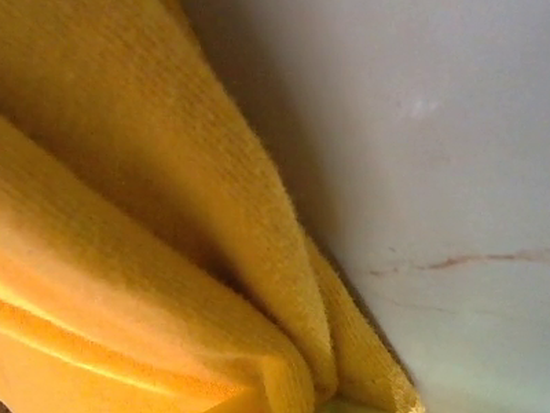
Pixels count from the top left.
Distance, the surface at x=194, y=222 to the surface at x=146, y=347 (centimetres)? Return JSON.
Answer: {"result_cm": 2.2}
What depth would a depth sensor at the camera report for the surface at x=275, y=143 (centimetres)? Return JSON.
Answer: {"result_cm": 6.1}
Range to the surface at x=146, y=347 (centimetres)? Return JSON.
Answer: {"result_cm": 7.4}
